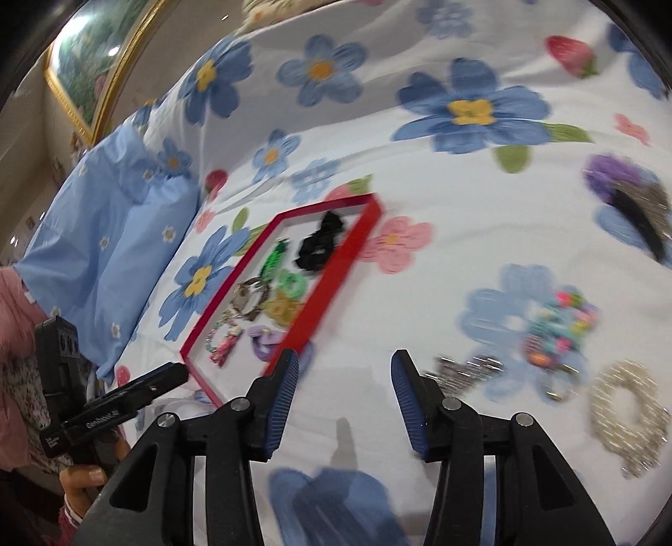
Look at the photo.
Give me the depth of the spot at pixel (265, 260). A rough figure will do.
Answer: 385 mm.
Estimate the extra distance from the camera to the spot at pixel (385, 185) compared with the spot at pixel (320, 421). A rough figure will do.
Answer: 145 mm.
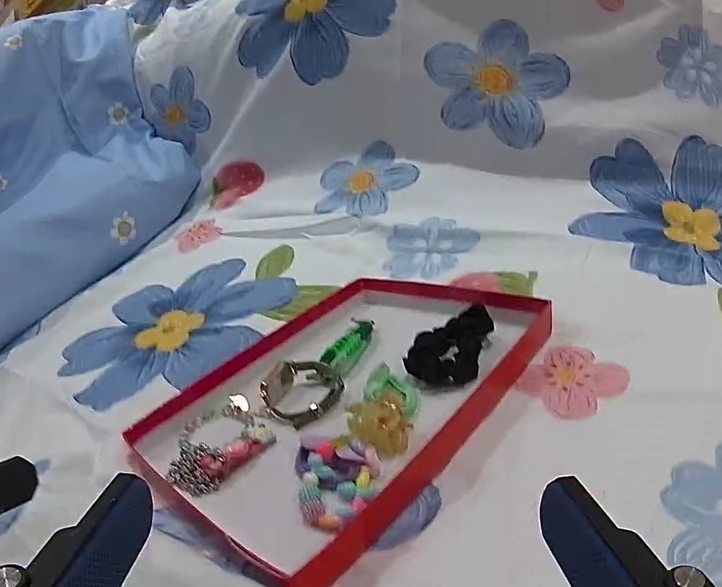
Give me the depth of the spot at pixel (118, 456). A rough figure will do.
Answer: 321 mm.
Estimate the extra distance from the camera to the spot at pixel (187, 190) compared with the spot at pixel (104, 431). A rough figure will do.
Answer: 438 mm.
